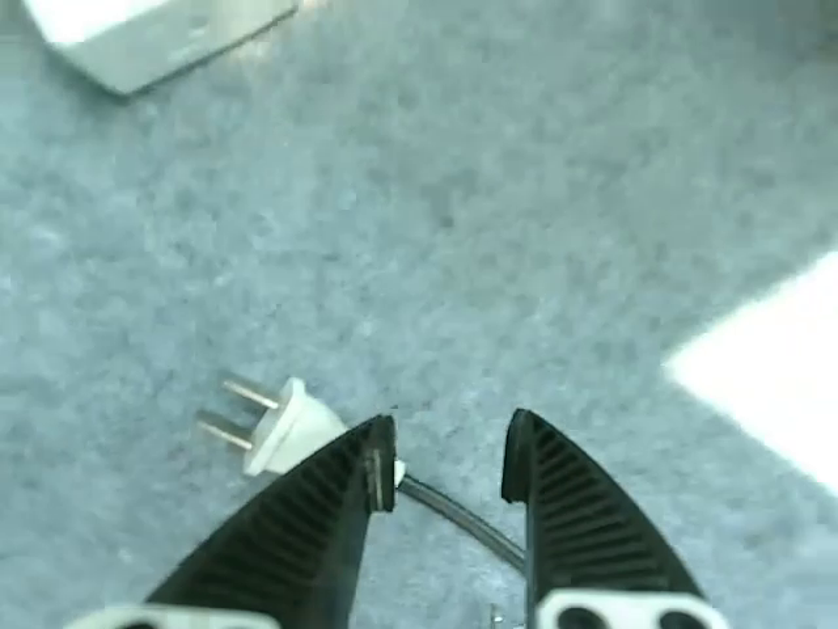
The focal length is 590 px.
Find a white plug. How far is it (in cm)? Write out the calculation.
Position in the image: (297, 425)
Endpoints: (240, 447), (305, 387)
Span in the image = √((305 - 240)² + (447 - 387)²) = 88 px
Real span ≈ 2.3 cm
Distance = focal length × real span / span in the image = 590 × 2.3 / 88 = 15.4 cm
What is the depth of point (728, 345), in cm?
17.2
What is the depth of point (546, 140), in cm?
15.0
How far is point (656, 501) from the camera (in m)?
0.180
